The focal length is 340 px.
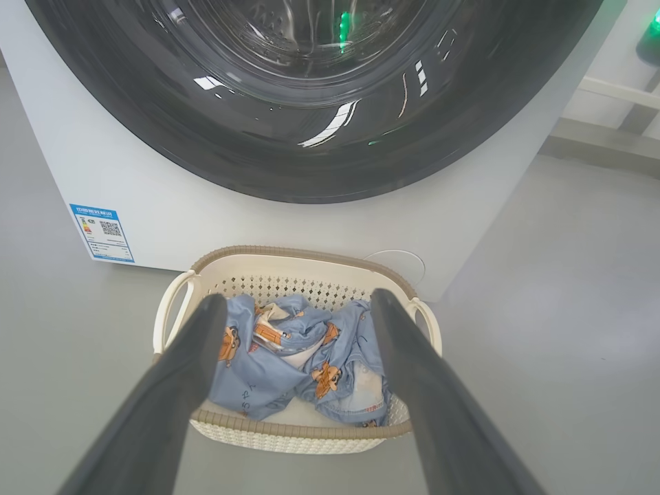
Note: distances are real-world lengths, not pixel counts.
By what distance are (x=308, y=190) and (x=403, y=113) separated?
4.92 inches

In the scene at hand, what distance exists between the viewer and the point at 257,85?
36.5cm

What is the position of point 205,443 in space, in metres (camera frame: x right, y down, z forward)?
(-0.150, 0.237, 0.384)

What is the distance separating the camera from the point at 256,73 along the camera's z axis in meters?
0.371

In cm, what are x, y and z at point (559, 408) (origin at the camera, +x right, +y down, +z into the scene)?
(34.5, 24.2, 50.5)

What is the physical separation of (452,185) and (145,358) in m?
0.465

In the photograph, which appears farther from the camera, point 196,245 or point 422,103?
point 196,245

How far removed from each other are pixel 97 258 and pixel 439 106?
53.4cm

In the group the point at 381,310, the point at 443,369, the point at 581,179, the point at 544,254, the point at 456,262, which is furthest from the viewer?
the point at 581,179

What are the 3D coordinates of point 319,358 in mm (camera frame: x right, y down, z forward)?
(-14, 142, 423)

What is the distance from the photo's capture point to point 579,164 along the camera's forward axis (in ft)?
3.991

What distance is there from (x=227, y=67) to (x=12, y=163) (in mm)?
689

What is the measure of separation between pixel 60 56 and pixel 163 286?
13.36 inches

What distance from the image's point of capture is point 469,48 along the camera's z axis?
308 millimetres

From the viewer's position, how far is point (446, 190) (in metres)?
0.431

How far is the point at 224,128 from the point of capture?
0.346 metres

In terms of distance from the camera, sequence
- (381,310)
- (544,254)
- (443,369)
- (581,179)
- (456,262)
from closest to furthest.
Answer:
1. (443,369)
2. (381,310)
3. (456,262)
4. (544,254)
5. (581,179)

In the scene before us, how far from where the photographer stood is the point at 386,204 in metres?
0.446

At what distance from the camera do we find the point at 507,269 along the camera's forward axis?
72.4 cm

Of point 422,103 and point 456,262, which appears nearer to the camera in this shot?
point 422,103

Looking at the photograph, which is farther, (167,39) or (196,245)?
(196,245)

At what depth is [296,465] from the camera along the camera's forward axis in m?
0.386

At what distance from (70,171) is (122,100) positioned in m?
0.158
